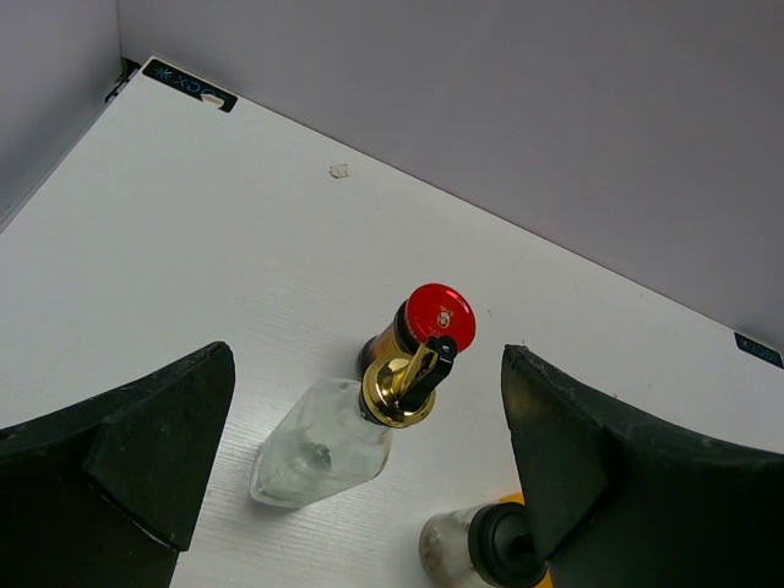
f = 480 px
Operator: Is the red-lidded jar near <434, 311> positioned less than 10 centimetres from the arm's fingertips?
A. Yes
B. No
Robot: B.
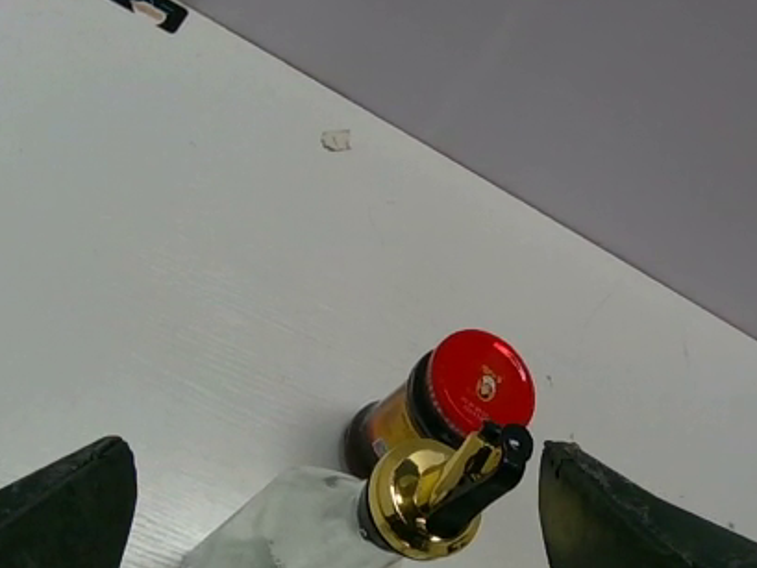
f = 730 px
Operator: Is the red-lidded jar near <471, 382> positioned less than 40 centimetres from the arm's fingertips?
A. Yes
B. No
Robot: A.
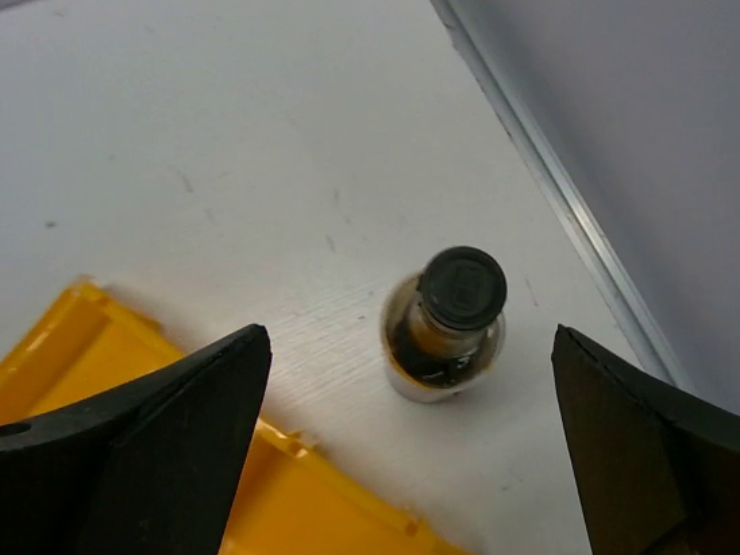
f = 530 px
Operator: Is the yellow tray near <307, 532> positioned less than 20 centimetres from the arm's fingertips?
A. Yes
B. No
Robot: B.
